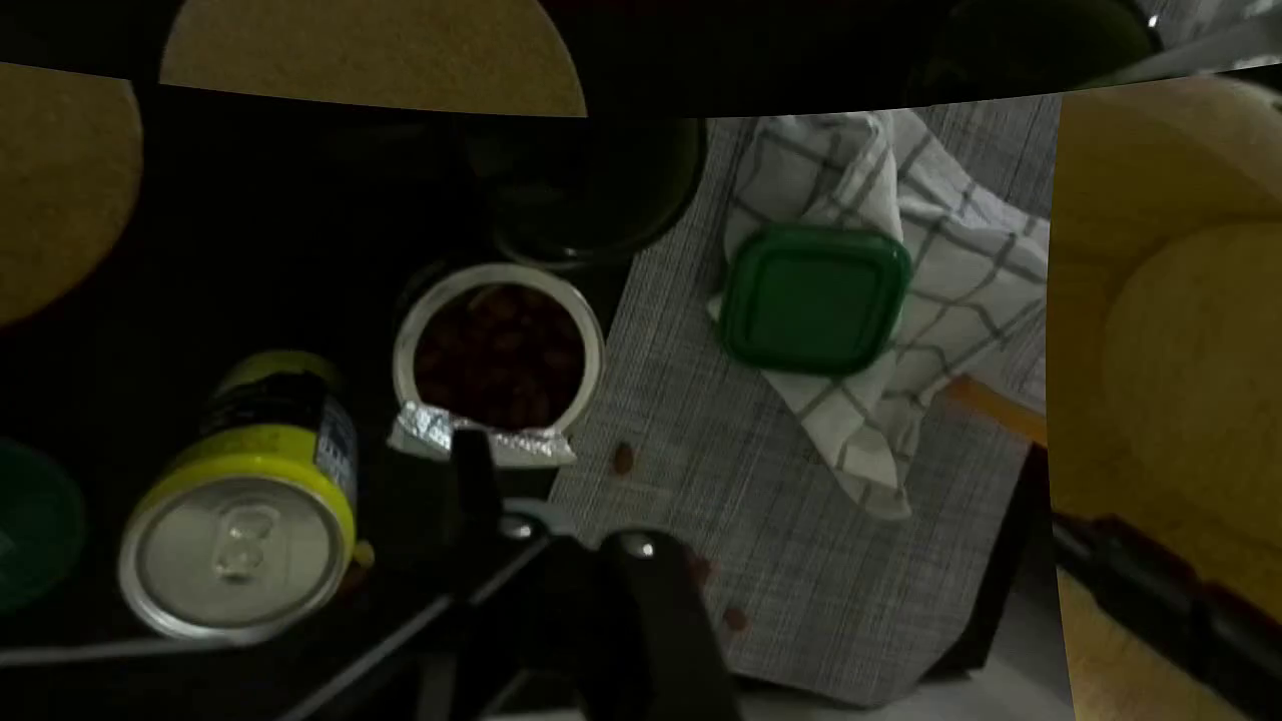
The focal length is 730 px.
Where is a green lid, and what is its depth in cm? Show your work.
Position in the image: (834, 323)
Edges: (727, 288), (899, 310)
Size in the image = sqrt((899 - 727)^2 + (310 - 288)^2) = 173 px
Real size ≈ 7.9 cm
Distance from the camera = focal length * real size / size in the image = 730 * 7.9 / 173 = 33.3 cm
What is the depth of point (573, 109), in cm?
32.4
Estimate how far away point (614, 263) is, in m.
0.347
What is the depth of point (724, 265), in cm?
35.0
